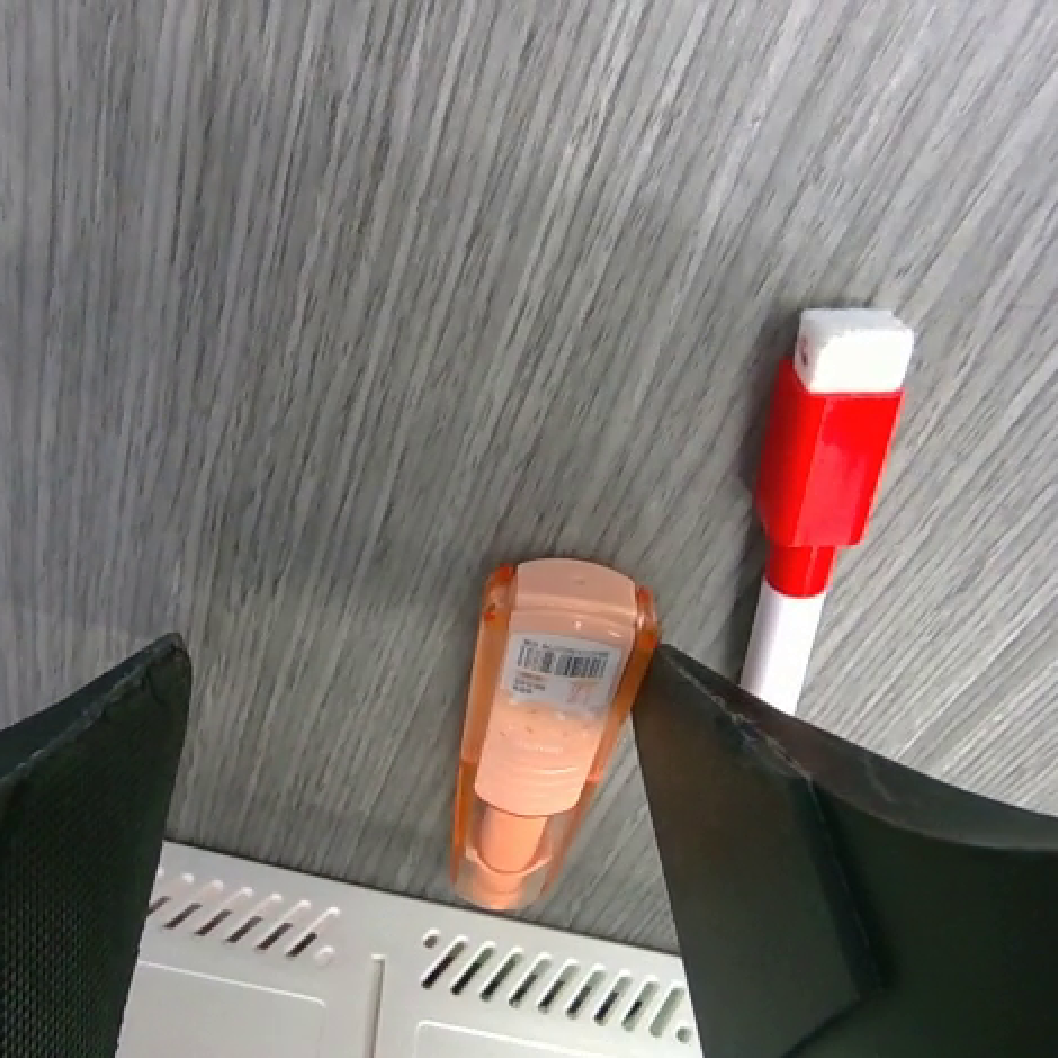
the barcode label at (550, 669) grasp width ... 0.7 inches
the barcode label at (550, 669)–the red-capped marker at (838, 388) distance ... 2.3 inches
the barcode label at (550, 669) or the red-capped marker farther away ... the barcode label
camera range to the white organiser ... 6.9 inches
